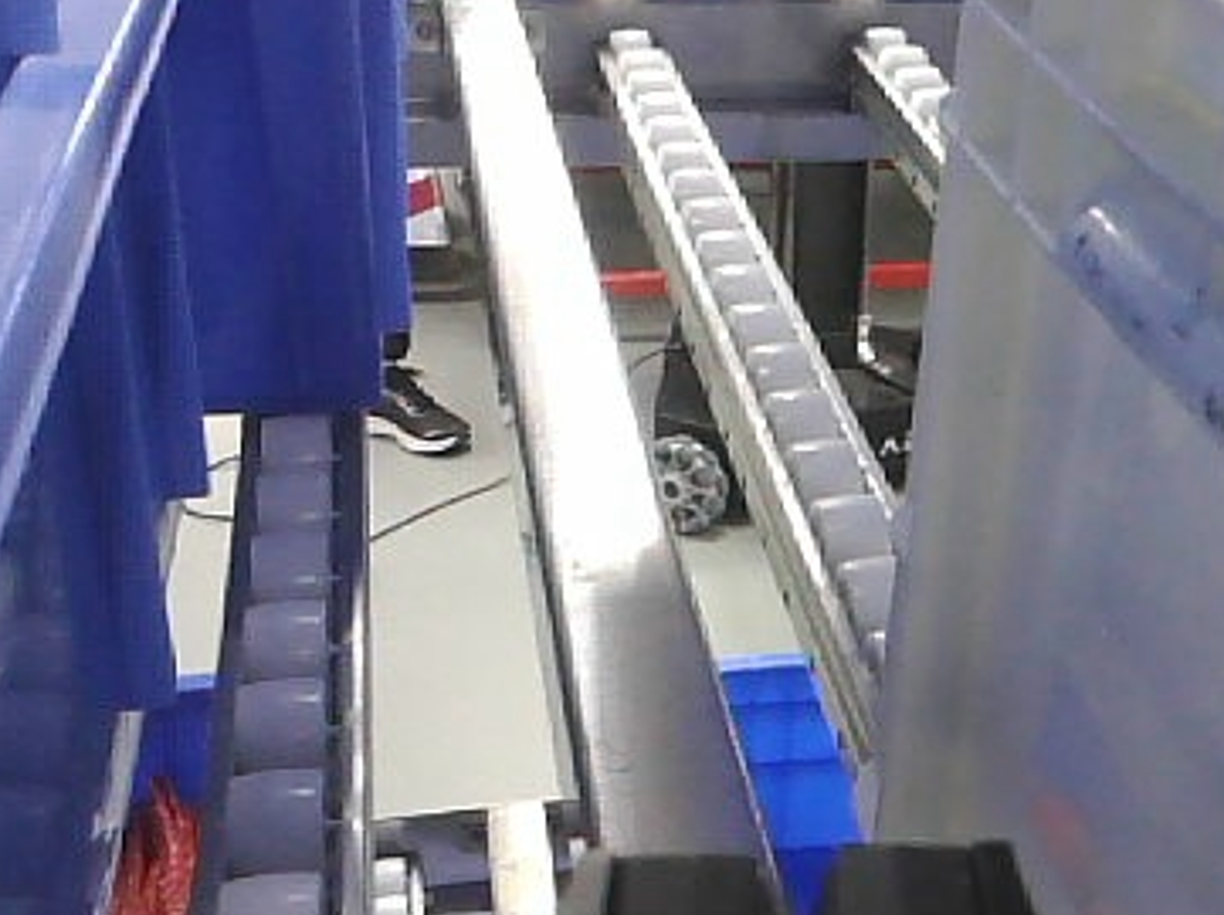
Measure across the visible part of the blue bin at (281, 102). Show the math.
True size ≈ 6.9 cm
Endpoints: (173, 108), (400, 96)
Size in pixels = √((400 - 173)² + (108 - 96)²) = 227 px
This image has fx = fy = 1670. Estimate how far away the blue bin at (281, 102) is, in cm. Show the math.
Depth = focal length · true size / size in pixels = 1670 · 6.9 / 227 = 50.8 cm
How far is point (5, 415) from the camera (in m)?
0.215
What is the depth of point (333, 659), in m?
0.477
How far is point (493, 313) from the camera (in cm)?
57.4
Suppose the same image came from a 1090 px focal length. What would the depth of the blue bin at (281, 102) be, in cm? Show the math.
Depth = focal length · true size / size in pixels = 1090 · 6.9 / 227 = 33.1 cm
